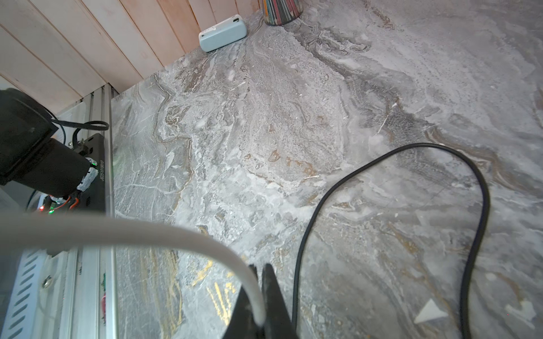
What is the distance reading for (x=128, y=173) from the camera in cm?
28.1

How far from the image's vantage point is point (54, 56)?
42.2 cm

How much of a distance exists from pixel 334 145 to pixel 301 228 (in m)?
0.094

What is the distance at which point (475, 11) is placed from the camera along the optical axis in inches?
10.10

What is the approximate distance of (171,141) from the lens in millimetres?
291

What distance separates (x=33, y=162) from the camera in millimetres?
225

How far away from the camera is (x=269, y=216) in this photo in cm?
18.7

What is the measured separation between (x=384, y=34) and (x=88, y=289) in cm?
49.0

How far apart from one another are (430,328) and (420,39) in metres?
0.314

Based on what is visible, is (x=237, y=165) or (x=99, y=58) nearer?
(x=237, y=165)

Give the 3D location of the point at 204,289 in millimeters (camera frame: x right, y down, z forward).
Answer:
(-47, 103, 168)

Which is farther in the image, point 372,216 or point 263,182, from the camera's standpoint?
point 263,182

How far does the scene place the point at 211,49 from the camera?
41.8 cm

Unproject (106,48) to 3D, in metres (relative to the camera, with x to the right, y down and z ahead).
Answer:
(-0.363, -0.266, 0.456)

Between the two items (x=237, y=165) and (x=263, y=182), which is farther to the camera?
(x=237, y=165)

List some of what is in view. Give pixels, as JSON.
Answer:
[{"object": "grey-white cable", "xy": [147, 234]}]

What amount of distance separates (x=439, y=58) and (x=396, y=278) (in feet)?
0.826

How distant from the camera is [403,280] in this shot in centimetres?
13.5
